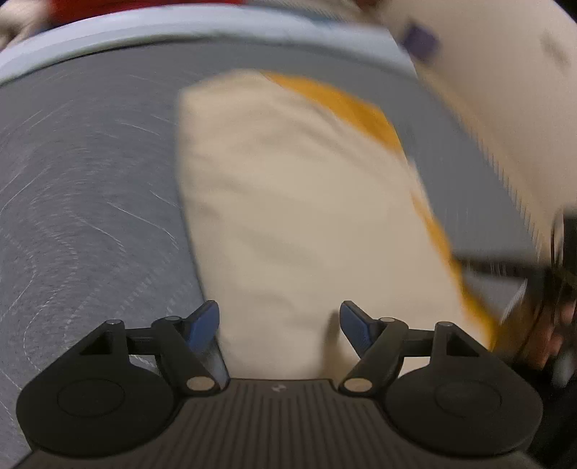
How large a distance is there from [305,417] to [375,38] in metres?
1.26

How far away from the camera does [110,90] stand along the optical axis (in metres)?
0.33

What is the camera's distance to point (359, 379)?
0.06 m

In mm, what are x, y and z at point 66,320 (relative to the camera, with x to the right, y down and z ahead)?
(-200, 77, 176)

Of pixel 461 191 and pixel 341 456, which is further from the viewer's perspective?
pixel 461 191

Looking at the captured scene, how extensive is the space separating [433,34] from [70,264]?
185.5 cm

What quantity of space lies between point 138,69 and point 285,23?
1.834ft

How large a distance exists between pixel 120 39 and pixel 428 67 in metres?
1.67

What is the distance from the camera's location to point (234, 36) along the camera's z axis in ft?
1.83

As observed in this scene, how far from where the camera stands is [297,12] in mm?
867

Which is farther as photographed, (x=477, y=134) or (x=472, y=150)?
(x=477, y=134)

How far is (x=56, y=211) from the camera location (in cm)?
21.8

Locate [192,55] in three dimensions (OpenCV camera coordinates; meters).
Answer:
(-0.195, -0.395, 0.452)

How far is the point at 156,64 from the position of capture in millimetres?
403

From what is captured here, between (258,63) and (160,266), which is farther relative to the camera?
(258,63)

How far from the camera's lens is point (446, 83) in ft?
3.83

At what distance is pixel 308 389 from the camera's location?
2.31 inches
